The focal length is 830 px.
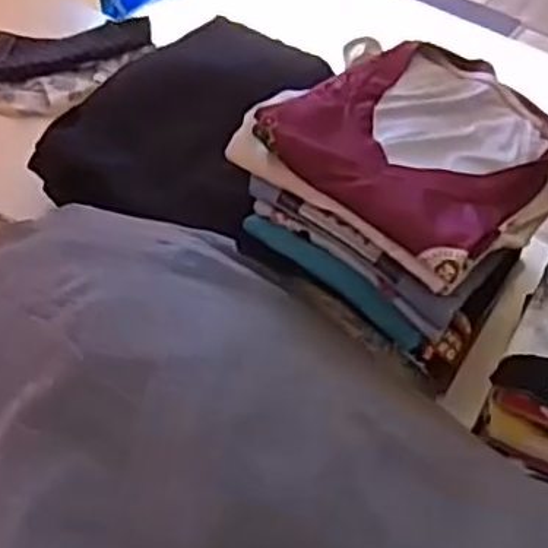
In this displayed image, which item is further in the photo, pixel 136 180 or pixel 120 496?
pixel 136 180

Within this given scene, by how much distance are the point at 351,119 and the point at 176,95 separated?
10.30 inches

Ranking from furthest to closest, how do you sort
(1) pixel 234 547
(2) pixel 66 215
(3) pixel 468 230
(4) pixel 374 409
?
(2) pixel 66 215
(3) pixel 468 230
(4) pixel 374 409
(1) pixel 234 547

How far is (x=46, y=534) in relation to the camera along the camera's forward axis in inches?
18.40

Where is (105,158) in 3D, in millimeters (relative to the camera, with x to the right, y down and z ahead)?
(-170, -117, 840)

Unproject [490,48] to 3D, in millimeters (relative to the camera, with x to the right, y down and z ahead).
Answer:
(629, -655, 2377)

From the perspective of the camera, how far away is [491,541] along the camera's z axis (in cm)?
51.1

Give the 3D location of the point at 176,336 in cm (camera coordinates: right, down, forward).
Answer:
(-6.7, 4.3, 57.1)

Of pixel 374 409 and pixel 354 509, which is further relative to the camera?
pixel 374 409

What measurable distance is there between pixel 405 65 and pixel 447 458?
1.126ft

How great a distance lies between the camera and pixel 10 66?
1017mm

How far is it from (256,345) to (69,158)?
0.371 metres

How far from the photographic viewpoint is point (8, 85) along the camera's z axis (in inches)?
39.66

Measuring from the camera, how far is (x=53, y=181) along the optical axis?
0.840 m

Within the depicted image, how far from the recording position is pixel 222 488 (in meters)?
0.498

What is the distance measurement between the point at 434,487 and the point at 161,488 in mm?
173

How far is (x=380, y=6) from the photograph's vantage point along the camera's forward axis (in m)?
2.438

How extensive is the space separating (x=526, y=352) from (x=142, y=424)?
0.287 meters

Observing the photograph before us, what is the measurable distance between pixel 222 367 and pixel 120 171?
343mm

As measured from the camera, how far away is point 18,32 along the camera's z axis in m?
1.099

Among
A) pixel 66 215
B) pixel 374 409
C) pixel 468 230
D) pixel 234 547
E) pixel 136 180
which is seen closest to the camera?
pixel 234 547

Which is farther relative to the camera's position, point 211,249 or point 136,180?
point 136,180

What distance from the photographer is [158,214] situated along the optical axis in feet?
2.632
